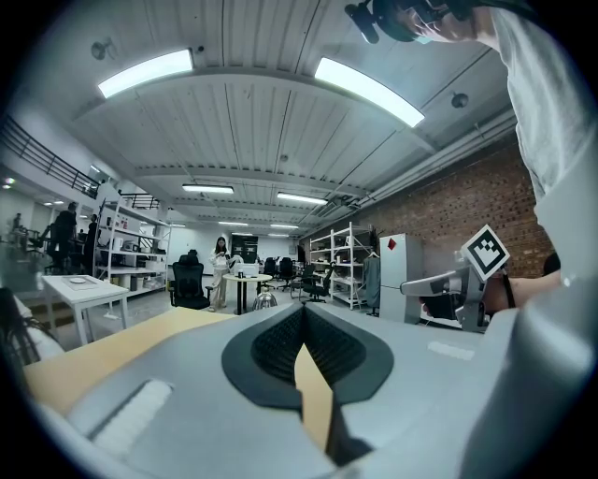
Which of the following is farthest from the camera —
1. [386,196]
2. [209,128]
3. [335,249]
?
[335,249]

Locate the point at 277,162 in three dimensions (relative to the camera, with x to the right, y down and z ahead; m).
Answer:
(-0.418, -1.303, 2.394)

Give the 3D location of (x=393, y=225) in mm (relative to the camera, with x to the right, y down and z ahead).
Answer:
(1931, -155, 2577)

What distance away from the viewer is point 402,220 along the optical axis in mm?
2384

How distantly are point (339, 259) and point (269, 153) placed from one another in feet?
9.322

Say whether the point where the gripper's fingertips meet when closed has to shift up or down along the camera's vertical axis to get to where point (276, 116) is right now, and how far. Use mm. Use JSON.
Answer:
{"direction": "up", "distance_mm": 1529}

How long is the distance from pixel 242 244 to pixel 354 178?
4.223 meters

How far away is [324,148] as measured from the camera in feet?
6.646

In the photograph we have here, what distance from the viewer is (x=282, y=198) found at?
3.957 meters

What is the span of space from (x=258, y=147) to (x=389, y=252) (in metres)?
2.699

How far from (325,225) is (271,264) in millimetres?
2401

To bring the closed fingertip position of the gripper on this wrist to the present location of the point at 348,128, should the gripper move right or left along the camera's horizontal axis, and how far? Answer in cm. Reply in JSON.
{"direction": "right", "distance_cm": 65.0}

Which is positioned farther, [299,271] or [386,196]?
[299,271]

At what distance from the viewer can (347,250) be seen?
3831 mm

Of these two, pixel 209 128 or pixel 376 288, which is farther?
pixel 376 288

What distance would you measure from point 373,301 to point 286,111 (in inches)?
129.94

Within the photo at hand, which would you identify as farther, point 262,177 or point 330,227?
point 330,227

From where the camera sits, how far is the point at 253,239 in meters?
5.099

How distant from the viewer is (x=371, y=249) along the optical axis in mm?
2999

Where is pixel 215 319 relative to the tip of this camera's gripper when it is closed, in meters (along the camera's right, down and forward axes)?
(-0.523, 0.472, 0.593)

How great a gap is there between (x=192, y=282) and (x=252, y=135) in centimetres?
242.5

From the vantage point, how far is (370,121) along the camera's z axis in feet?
4.664

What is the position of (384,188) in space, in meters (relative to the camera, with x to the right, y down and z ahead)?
(1.677, -0.893, 2.475)

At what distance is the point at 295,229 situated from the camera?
5.251 metres

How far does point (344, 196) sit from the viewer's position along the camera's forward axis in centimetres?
363.9

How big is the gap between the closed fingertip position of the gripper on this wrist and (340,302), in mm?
3683

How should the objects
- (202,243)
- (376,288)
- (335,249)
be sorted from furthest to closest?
(202,243) > (335,249) > (376,288)
